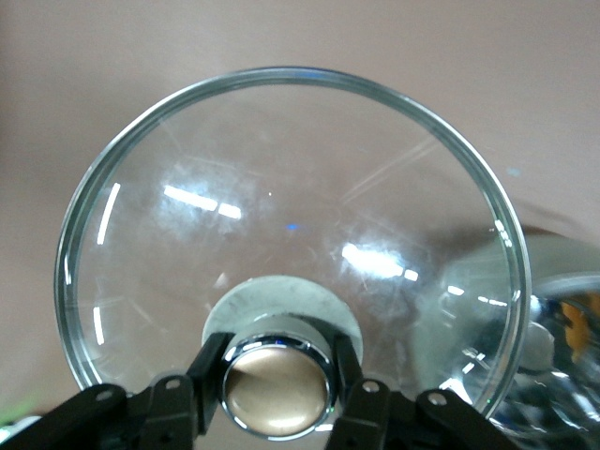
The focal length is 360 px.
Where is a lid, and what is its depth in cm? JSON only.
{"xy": [363, 232], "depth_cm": 33.3}
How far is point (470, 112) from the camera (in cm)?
37.8
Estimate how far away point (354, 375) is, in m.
0.125
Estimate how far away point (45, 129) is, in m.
0.461
